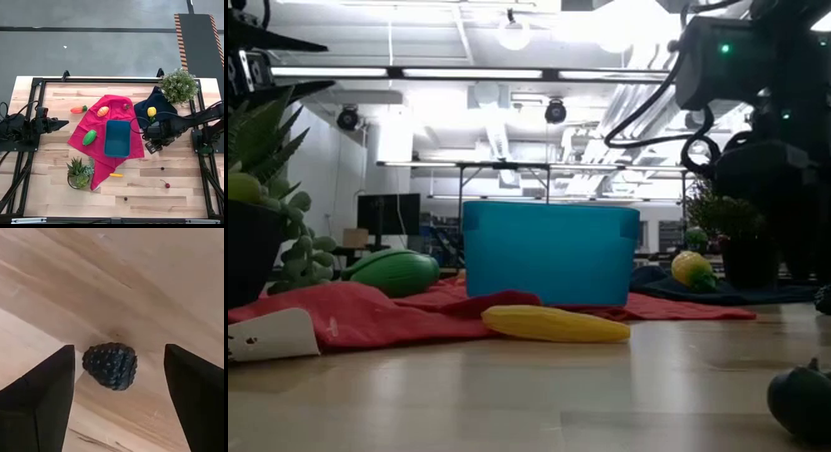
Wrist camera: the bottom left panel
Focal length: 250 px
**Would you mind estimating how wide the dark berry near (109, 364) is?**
Around 28 millimeters across.

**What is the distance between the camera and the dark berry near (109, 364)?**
Estimated at 122 millimeters.

